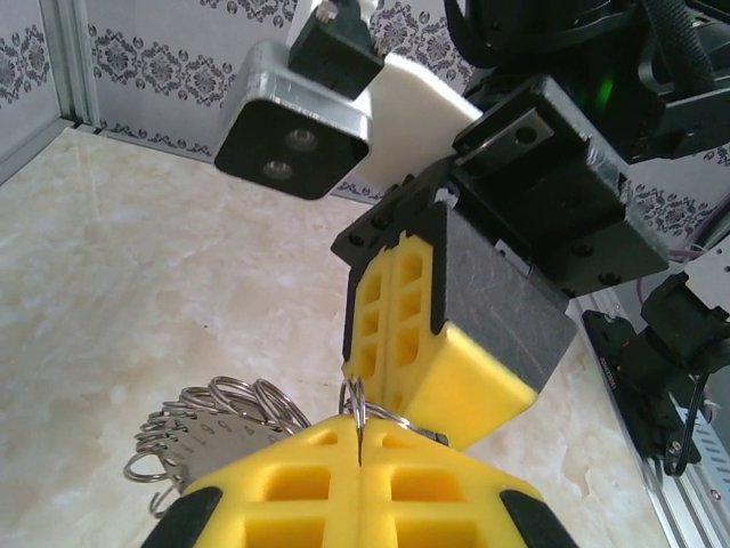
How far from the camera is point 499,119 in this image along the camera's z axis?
0.132 metres

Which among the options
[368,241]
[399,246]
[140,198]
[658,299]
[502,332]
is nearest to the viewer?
[502,332]

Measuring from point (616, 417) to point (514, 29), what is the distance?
46.1 centimetres

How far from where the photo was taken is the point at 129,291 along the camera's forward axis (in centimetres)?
43.2

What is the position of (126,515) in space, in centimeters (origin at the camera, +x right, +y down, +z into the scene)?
(-15.7, 16.1, 30.1)

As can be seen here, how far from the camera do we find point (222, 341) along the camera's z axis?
0.420m

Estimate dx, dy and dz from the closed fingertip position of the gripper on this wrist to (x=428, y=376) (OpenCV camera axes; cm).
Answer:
(1.7, -1.0, 1.7)

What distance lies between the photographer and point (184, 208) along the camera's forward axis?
0.538m

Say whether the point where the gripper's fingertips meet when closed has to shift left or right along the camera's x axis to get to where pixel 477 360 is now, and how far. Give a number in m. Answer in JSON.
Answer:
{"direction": "right", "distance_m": 0.029}

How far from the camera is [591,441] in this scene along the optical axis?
452 millimetres

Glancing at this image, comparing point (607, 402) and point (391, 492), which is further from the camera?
point (607, 402)

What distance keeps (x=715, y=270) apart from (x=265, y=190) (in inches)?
20.17

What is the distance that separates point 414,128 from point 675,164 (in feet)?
2.368

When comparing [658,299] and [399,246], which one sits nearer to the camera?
[399,246]

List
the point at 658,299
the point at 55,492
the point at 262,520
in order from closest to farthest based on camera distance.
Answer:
the point at 262,520 → the point at 55,492 → the point at 658,299

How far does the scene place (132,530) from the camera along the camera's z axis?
297mm

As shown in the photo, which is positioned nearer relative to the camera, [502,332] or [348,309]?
[502,332]

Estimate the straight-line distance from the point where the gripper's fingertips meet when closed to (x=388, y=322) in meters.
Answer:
0.045

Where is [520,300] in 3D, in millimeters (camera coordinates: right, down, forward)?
(46, 6, 126)

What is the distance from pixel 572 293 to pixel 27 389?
387 mm

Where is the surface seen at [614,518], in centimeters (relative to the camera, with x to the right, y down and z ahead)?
(23.0, 21.5, 39.7)

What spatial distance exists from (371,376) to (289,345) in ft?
1.022

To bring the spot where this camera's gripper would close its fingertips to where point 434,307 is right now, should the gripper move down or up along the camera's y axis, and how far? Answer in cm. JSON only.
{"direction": "up", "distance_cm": 2.7}

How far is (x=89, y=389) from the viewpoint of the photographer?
1.162ft

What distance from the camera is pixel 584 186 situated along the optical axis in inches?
5.01

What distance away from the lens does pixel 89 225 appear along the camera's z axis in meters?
0.479

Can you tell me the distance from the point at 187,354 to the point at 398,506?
376 mm
